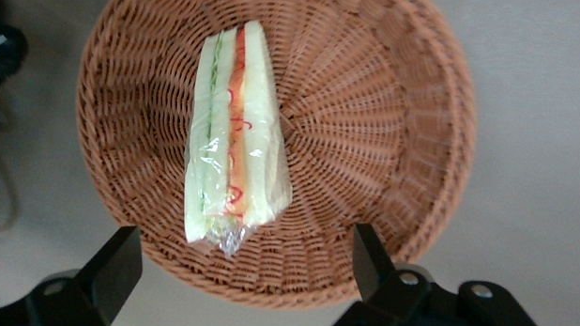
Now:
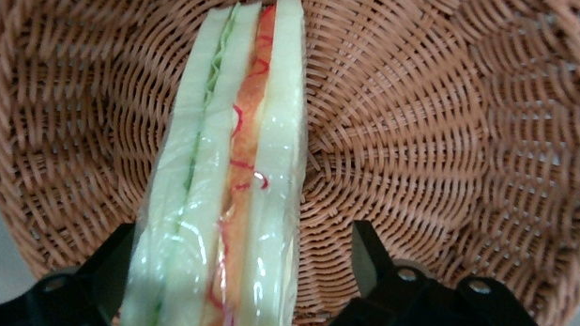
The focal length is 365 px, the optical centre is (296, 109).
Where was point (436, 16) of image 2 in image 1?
[347, 15]
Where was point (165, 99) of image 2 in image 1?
[187, 101]
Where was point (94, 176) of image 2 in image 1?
[148, 162]
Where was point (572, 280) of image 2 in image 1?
[453, 161]
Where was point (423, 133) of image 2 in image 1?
[356, 92]
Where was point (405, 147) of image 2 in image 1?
[346, 103]
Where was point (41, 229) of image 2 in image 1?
[122, 198]
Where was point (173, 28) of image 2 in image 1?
[184, 54]
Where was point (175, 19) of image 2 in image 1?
[185, 48]
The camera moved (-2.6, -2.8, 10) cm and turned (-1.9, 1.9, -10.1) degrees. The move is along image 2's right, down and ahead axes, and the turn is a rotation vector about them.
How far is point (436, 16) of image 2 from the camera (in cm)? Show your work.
In image 1: (347, 15)
Lens distortion: small
With the camera's turn undone = (347, 15) rotated by (1.9, -1.9, 10.1) degrees = (352, 12)
Parallax in x = 352 - 436 = -84 px
Pixels from centre = 352 - 296 = 56 px
Depth = (focal length × move right - pixels from centre × move ahead) / parallax = (365 × (-2.6) - 56 × 10) / (-84) = (-949 - 560) / (-84) = -1509 / (-84) = 18.0 cm
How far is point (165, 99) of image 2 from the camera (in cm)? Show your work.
In image 1: (187, 101)
Lens distortion: small
With the camera's turn undone = (187, 101) rotated by (1.9, -1.9, 10.1) degrees = (178, 68)
Parallax in y = 68 - 99 = -31 px
Pixels from centre = 68 - 109 = -41 px
Depth = (focal length × move down - pixels from centre × move ahead) / parallax = (365 × (-2.8) - (-41) × 10) / (-31) = (-1022 - (-410)) / (-31) = -612 / (-31) = 19.7 cm
